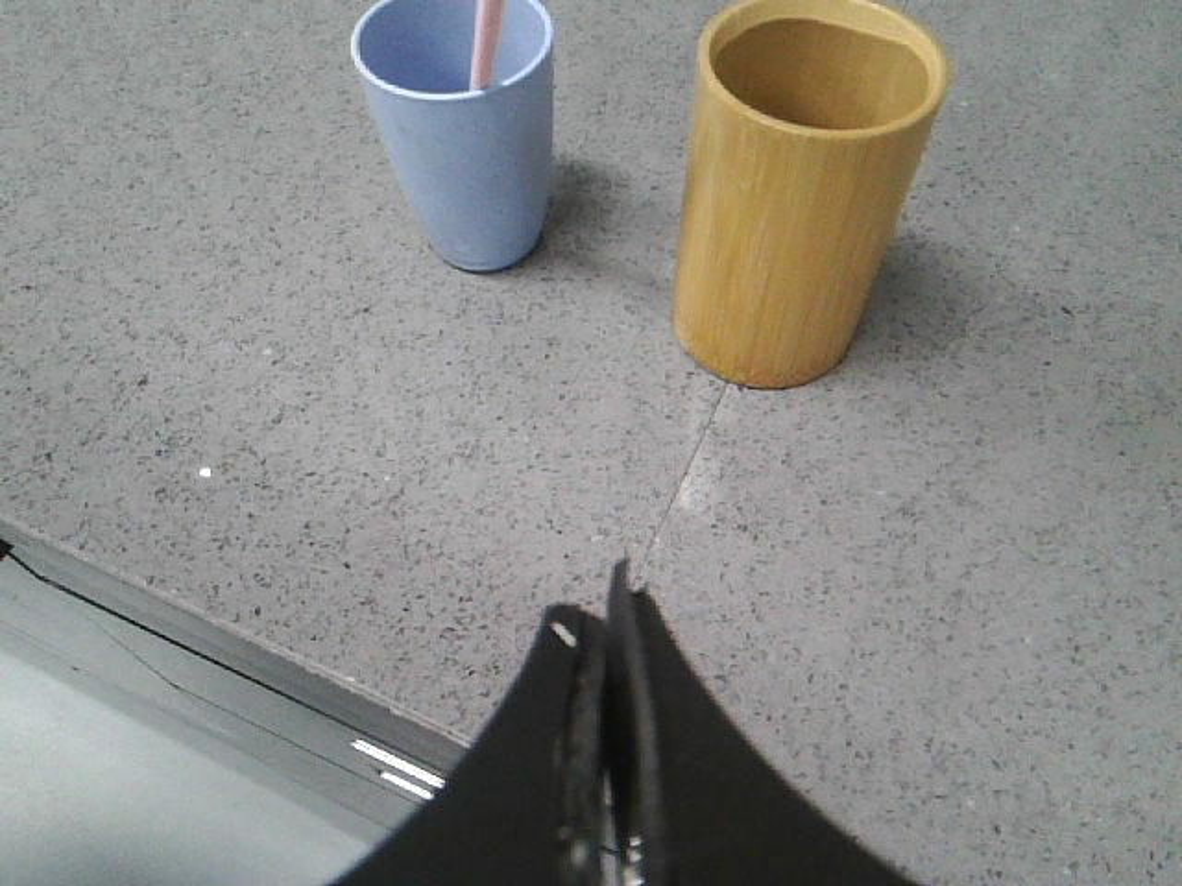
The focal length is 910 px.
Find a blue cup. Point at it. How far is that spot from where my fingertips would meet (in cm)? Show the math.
Where the fingertips would meet: pixel (608, 671), depth ≈ 11.7 cm
Blue cup: pixel (470, 152), depth ≈ 35.4 cm
Forward = object depth − fingertip depth = 35.4 − 11.7 = 23.7 cm
Right of the fingertips ≈ -4.8 cm
Down from the fingertips ≈ -13.6 cm
Distance = √(forward² + right² + down²) = √(23.7² + (-4.8)² + (-13.6)²) = 27.7 cm
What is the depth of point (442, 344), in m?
0.406
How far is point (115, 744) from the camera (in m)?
1.101
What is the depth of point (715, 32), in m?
0.311
